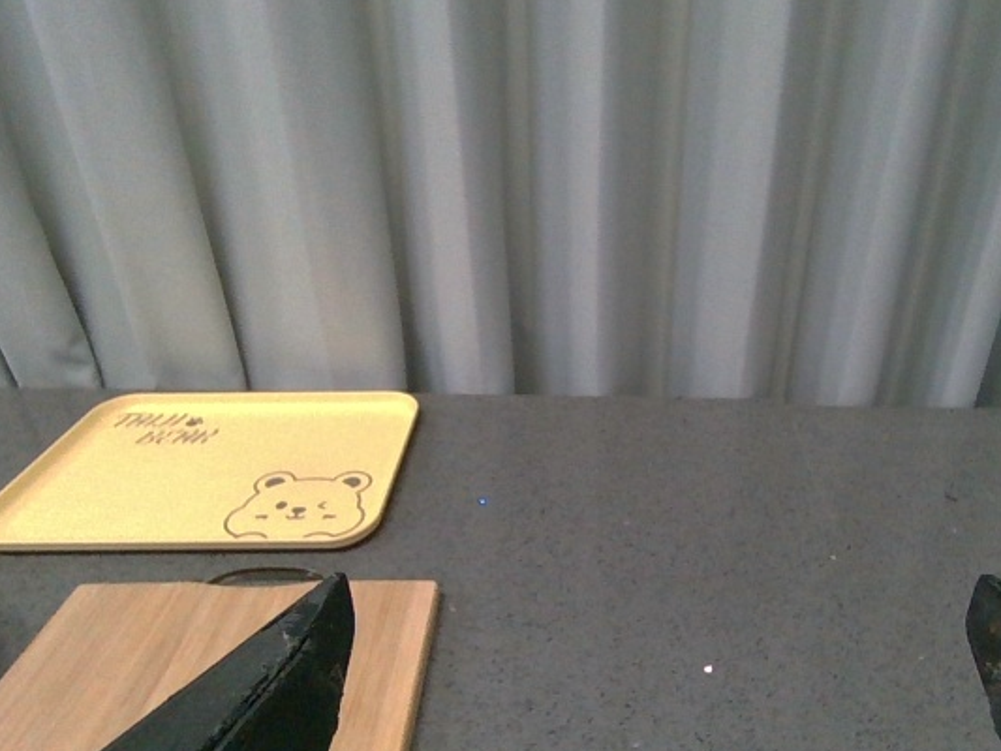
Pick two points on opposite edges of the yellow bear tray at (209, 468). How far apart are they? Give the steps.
Real size ≈ 30.9 cm
Edges: (25, 471), (397, 471)
Size in the image = 397 - 25 = 372 px
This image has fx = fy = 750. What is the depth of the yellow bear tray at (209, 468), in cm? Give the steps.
Depth = focal length · real size / size in the image = 750 · 30.9 / 372 = 62.3 cm
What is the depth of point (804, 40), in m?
0.597
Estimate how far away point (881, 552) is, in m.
0.534
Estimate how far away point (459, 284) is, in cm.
69.3
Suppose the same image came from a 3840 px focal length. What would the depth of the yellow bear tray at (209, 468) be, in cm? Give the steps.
Depth = focal length · real size / size in the image = 3840 · 30.9 / 372 = 319.0 cm
